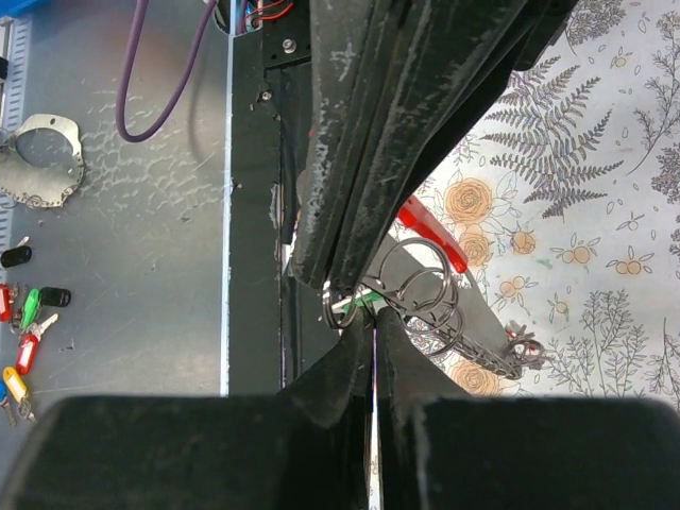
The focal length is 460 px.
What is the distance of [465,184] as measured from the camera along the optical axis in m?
0.382

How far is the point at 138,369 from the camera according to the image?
49.7 centimetres

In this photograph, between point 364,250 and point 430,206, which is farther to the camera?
point 430,206

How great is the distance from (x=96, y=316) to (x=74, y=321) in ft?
0.110

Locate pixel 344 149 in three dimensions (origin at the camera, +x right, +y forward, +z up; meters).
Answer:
(0.001, 0.091, 0.021)

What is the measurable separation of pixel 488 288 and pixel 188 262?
0.998ft

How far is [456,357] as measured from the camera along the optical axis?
364 mm

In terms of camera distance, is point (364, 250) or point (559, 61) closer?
point (364, 250)

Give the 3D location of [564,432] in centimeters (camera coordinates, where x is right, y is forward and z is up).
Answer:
(1.6, 3.1, -1.3)

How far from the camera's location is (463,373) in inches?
14.12

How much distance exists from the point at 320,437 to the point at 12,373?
657mm

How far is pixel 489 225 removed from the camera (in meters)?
0.368

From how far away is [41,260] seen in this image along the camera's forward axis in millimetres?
588

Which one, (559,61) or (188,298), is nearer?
(559,61)

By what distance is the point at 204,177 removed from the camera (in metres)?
0.500

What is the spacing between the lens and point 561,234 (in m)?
0.344

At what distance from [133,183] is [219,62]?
16.8 centimetres

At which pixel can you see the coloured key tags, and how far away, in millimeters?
[27, 355], 565 millimeters
